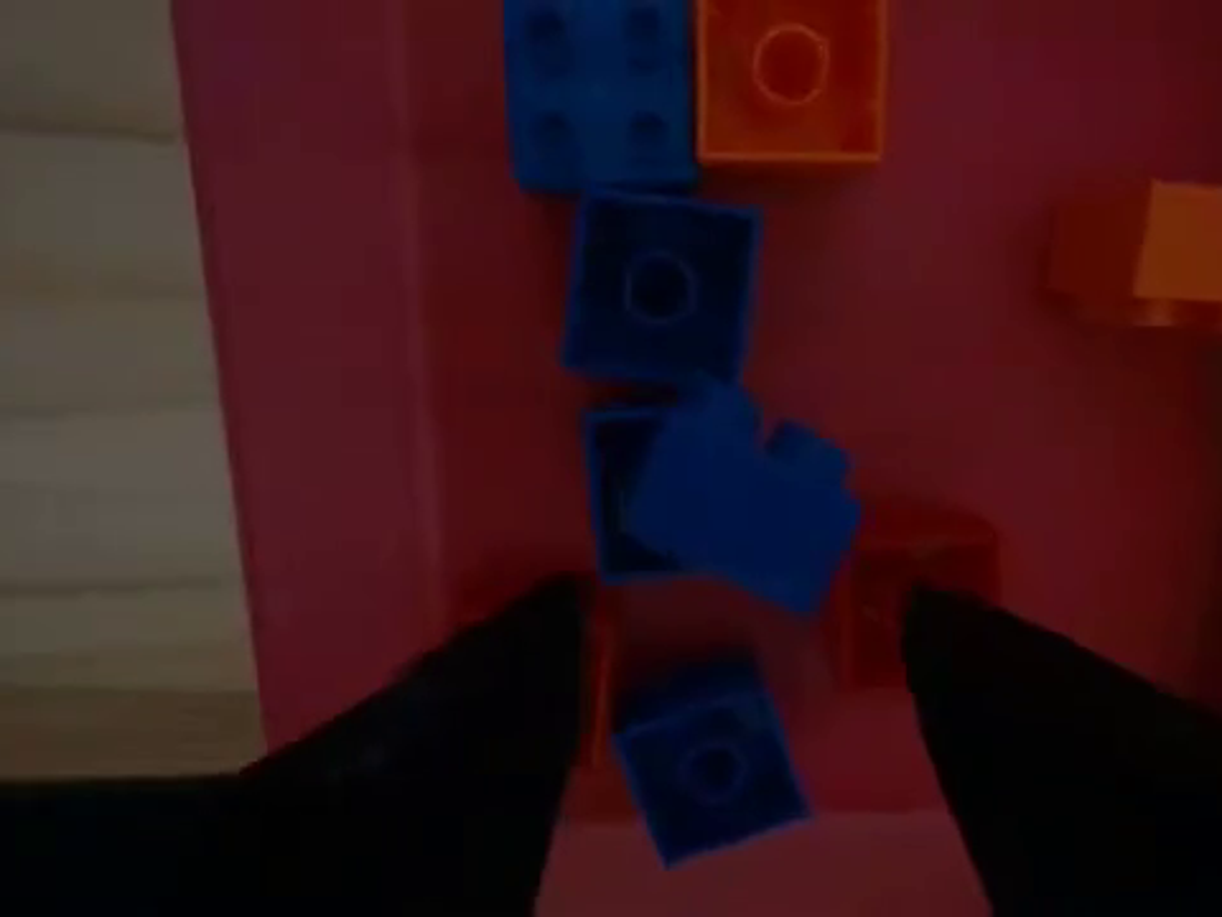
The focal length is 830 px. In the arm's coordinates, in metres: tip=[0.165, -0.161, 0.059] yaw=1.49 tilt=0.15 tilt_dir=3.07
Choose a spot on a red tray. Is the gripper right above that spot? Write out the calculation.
Red tray: pixel (1014, 411)
Going straight down, the gripper lands at: (746, 568)
Gap right in the image ≈ 0.062 m
Gap up in the image ≈ 0.015 m
Image right, in the arm's axes = (cos(yaw), sin(yaw)) = (cos(1.49), sin(1.49)) = (0.081, 0.997)
Image up, in the arm's axes = (-sin(yaw), cos(yaw)) = (-0.997, 0.081)
Move = gap right · image right + gap up · image up = 0.062 · (0.081, 0.997) + 0.015 · (-0.997, 0.081) = (-0.010, 0.063) m
Goal = tip + move = (0.165, -0.161) + (-0.010, 0.063) = (0.155, -0.098) m
Length of the move = √((-0.010)² + 0.063²) = 0.064 m
Lined up (within 0.02 m)? 0.064 ≥ 0.02, so no
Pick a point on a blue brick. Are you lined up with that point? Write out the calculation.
Blue brick: pixel (658, 309)
Going straight down, the gripper lands at: (746, 568)
Gap right in the image ≈ -0.014 m
Gap up in the image ≈ 0.037 m
Image right, in the arm's axes = (cos(yaw), sin(yaw)) = (cos(1.49), sin(1.49)) = (0.081, 0.997)
Image up, in the arm's axes = (-sin(yaw), cos(yaw)) = (-0.997, 0.081)
Move = gap right · image right + gap up · image up = -0.014 · (0.081, 0.997) + 0.037 · (-0.997, 0.081) = (-0.038, -0.011) m
Goal = tip + move = (0.165, -0.161) + (-0.038, -0.011) = (0.127, -0.172) m
Length of the move = √((-0.038)² + (-0.011)²) = 0.040 m
Lined up (within 0.02 m)? 0.040 ≥ 0.02, so no
